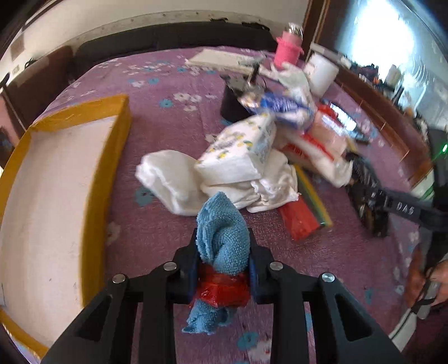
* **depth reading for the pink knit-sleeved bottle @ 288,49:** 389 mm
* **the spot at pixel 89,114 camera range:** 191 mm
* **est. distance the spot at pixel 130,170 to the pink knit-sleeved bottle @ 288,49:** 573 mm
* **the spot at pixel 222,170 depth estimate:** 121 mm
